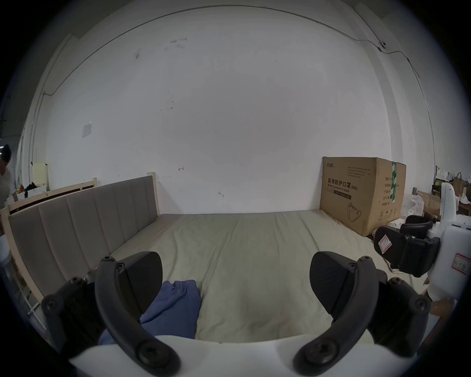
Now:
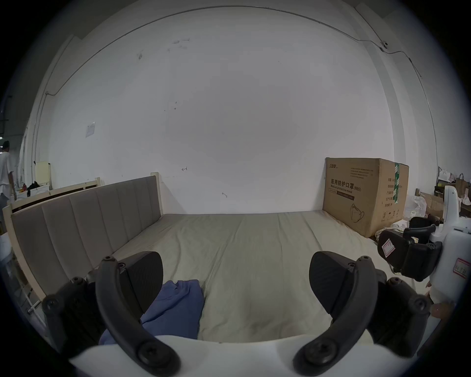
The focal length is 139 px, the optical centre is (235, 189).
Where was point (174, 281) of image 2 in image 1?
[171, 282]
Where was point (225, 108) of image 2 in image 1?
[221, 108]
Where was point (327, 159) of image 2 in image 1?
[324, 158]
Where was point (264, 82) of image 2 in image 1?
[261, 81]
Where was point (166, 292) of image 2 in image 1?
[163, 293]
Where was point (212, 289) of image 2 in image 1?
[209, 290]
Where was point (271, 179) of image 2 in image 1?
[268, 178]
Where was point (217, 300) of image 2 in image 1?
[214, 300]
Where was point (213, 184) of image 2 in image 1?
[210, 184]
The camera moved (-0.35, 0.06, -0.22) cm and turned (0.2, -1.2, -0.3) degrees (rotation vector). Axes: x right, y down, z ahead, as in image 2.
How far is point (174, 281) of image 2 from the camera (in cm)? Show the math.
In image 1: (171, 282)
Lens distortion: too large to triangulate
Depth ≈ 41.3 cm
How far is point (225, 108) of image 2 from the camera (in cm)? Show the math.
In image 1: (221, 108)
Lens distortion: too large to triangulate
Depth ≈ 101.1 cm
